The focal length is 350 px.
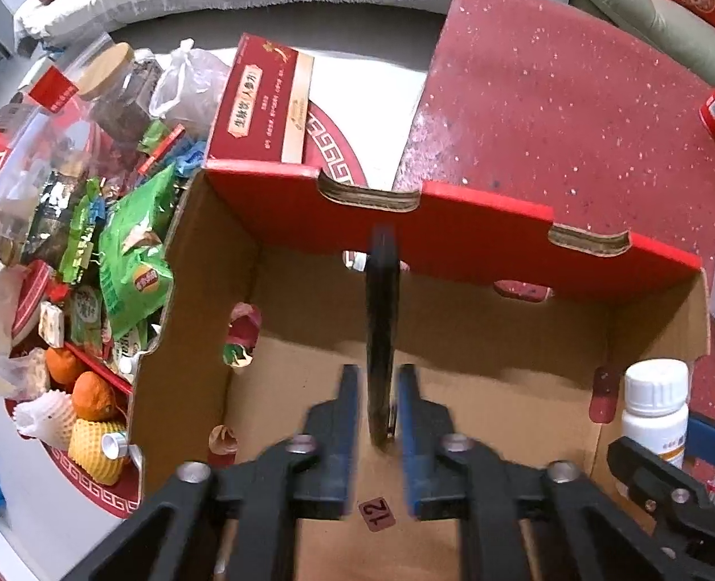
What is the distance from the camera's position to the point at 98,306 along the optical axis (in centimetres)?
36.0

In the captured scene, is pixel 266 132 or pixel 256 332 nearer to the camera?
pixel 256 332

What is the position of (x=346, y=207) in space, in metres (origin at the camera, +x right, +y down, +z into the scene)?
(-0.005, -0.035, 0.145)

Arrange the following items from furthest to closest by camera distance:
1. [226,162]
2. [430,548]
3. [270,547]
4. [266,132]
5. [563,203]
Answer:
1. [266,132]
2. [563,203]
3. [430,548]
4. [226,162]
5. [270,547]

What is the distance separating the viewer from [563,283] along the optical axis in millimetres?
173

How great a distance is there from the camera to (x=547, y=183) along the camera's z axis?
221 millimetres

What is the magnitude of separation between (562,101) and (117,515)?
30.92 inches

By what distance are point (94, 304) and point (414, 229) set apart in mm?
425

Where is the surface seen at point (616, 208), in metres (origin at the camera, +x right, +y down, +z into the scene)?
(0.200, -0.064, 0.212)

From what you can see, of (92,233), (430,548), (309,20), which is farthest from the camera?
(309,20)

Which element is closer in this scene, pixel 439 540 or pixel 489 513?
pixel 489 513

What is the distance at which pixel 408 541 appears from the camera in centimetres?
17.5

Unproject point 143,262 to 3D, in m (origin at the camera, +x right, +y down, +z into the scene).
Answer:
(-0.222, -0.028, 0.315)

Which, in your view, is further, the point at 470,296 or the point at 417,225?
the point at 470,296

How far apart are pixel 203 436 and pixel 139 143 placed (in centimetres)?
43.3

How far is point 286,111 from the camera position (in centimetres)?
45.3

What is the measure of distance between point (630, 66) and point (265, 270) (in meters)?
0.436

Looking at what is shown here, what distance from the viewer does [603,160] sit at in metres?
0.221

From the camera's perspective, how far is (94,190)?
336 mm

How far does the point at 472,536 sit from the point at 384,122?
0.890 metres

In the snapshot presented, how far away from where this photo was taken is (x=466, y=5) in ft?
0.892

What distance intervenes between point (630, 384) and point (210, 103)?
0.516 m

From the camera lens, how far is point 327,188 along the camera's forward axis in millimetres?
141
